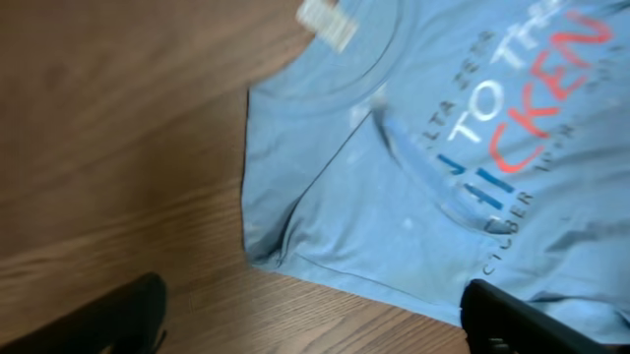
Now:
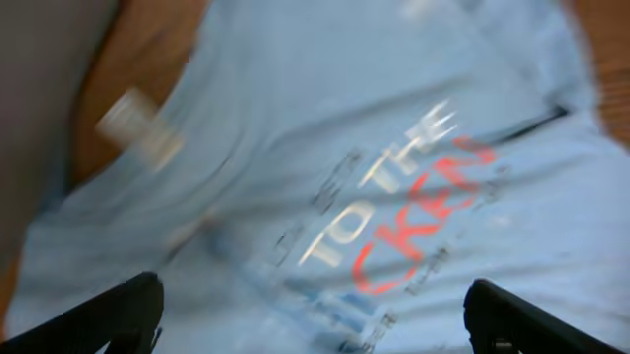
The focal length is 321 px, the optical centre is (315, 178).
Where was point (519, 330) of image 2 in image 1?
on the gripper
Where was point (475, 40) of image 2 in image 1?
out of view
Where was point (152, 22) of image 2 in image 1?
out of view
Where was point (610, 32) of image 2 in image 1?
out of view
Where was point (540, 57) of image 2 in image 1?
out of view
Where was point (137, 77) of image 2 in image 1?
out of view
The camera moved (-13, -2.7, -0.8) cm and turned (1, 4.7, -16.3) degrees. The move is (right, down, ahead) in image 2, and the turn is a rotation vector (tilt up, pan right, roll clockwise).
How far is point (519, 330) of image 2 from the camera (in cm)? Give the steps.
Same point in image 1: it moves with the camera, so can't triangulate
Depth ≈ 7.2 cm
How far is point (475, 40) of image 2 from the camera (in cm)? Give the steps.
Same point in image 1: out of view, so can't triangulate
Depth ≈ 27.2 cm
